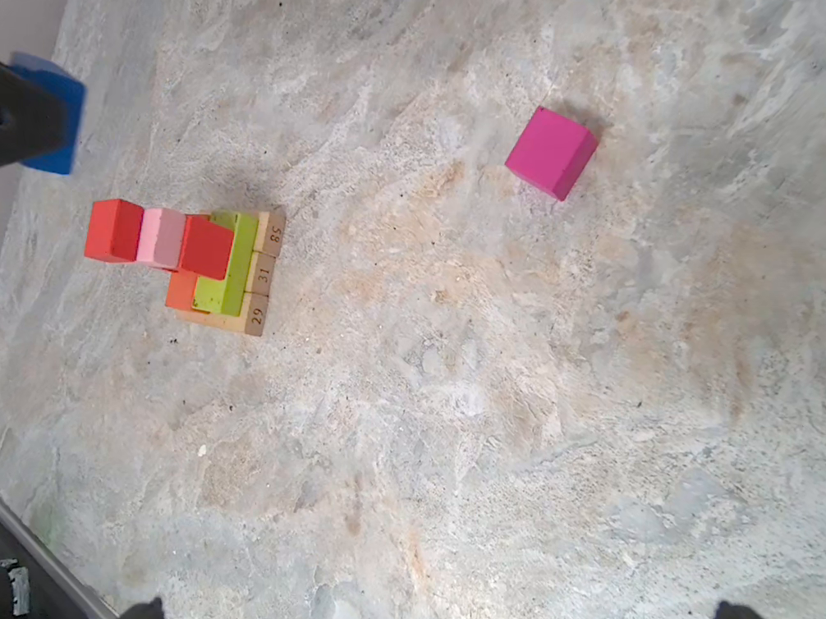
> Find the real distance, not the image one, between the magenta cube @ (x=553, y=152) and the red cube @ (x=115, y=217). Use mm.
Around 233 mm, point to point.
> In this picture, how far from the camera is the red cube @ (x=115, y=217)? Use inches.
It's 11.8 in away.
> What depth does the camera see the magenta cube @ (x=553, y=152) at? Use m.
It's about 0.249 m away.
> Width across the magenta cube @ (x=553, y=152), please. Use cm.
I'd say 3.3 cm.
